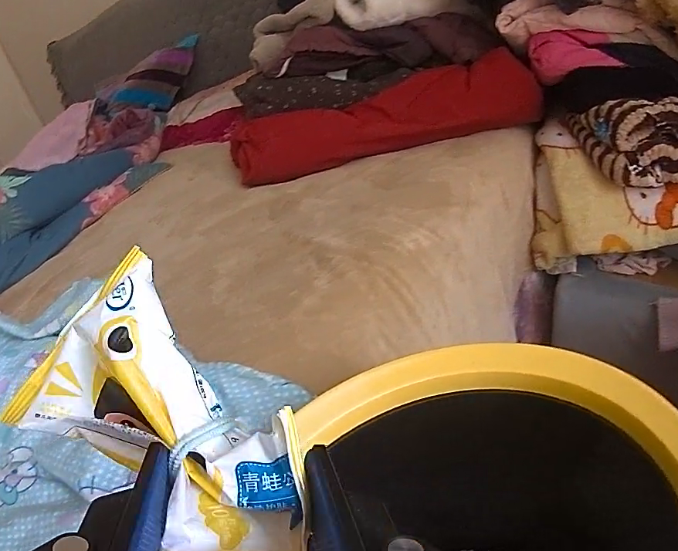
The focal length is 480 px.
Query: What's the distance from my viewpoint to point (502, 248)?
Result: ~0.602 metres
Query: What's the distance from my viewpoint to point (265, 178)?
Result: ~0.743 metres
Query: What's the distance from my viewpoint to point (171, 264)?
Result: ~0.604 metres
Query: What's the distance from my viewpoint to point (581, 120)?
Result: ~0.601 metres
